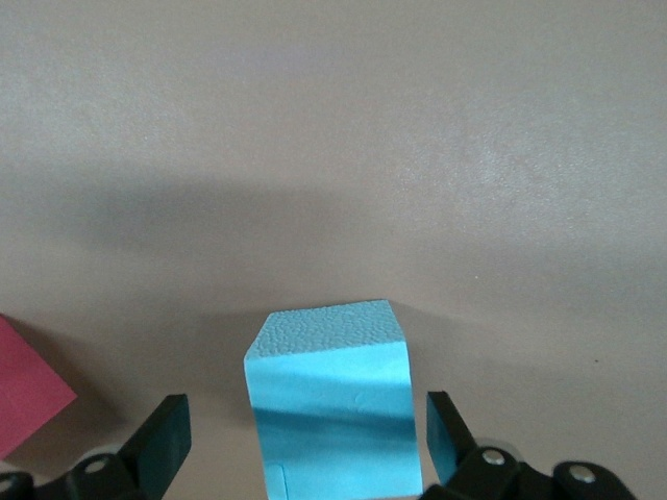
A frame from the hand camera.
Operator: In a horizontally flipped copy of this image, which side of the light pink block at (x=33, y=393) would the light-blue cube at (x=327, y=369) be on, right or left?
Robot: left
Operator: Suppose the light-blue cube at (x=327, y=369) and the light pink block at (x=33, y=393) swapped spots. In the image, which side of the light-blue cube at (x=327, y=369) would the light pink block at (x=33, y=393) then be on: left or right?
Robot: right
